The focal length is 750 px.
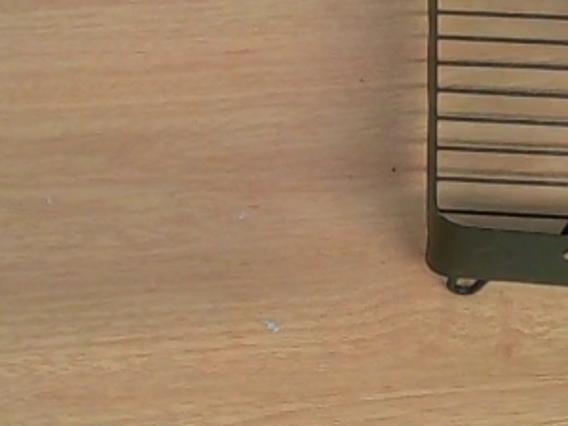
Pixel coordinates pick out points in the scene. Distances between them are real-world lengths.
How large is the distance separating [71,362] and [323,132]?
0.173 metres

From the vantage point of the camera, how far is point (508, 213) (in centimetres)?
37.1

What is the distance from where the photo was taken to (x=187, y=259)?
14.67 inches

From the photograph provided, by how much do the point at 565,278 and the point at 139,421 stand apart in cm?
20.1

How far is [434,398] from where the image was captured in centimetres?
33.3

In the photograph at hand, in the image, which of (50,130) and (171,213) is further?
(50,130)

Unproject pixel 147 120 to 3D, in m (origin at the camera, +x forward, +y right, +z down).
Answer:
(0.412, -0.075, -0.051)

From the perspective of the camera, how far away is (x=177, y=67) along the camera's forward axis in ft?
1.403

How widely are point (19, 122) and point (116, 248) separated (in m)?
0.100

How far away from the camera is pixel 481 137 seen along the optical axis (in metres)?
0.393

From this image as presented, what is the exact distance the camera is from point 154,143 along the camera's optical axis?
405mm

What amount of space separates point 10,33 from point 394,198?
0.820 ft

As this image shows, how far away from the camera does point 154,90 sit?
0.422 meters

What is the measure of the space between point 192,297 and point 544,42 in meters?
0.243

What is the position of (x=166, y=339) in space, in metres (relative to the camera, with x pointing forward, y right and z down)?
(0.355, -0.055, 0.060)

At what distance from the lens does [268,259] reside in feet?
1.213

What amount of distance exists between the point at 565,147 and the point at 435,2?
10.7 cm

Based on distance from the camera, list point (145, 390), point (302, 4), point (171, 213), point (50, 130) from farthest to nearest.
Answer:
point (302, 4), point (50, 130), point (171, 213), point (145, 390)

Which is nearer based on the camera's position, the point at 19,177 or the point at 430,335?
the point at 430,335

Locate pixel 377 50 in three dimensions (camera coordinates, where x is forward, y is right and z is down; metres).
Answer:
(0.425, 0.054, -0.093)

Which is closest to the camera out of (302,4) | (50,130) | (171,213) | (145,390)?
(145,390)

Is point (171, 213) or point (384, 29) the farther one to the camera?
point (384, 29)

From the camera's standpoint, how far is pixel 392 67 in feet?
1.373
